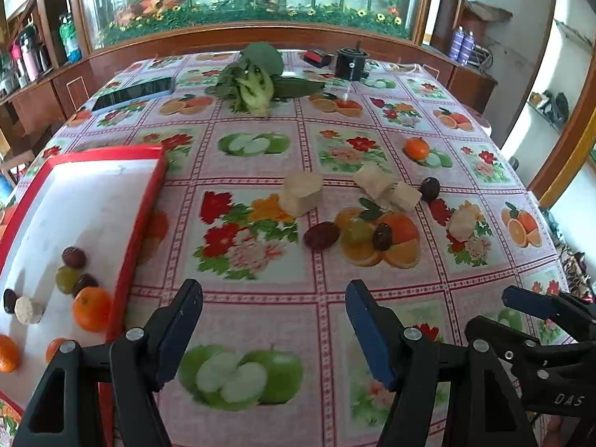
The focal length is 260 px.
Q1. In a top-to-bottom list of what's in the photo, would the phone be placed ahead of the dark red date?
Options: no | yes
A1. yes

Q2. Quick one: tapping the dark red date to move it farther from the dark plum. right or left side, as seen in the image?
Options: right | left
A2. right

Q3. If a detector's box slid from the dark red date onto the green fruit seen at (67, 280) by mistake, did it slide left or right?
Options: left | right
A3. left

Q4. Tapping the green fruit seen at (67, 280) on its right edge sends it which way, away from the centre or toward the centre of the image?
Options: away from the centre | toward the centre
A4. away from the centre

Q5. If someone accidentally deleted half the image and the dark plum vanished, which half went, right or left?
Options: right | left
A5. right

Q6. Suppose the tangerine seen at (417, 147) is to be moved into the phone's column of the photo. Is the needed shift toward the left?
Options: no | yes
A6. yes

